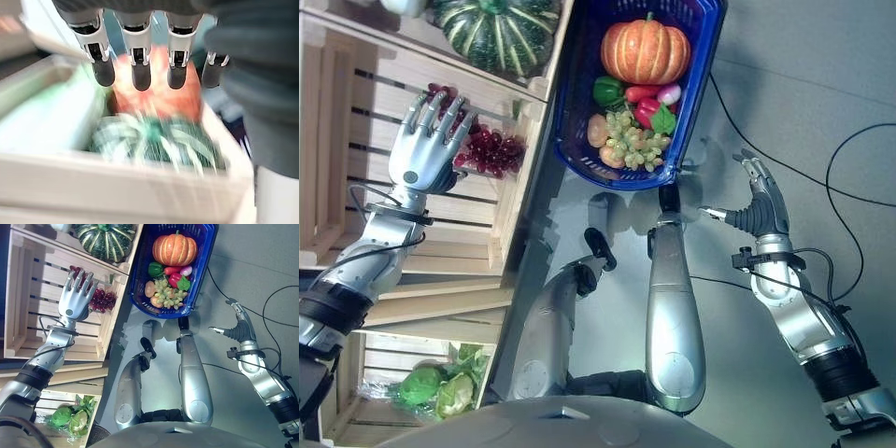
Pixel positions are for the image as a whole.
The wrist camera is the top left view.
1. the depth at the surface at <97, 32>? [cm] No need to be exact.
Approximately 14cm
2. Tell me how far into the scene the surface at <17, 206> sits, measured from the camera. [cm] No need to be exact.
Approximately 29cm
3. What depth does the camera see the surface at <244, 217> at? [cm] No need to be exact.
Approximately 27cm
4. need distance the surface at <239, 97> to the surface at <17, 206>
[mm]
Approximately 318mm
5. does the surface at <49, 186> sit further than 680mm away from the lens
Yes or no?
No
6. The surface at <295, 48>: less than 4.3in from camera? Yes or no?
Yes
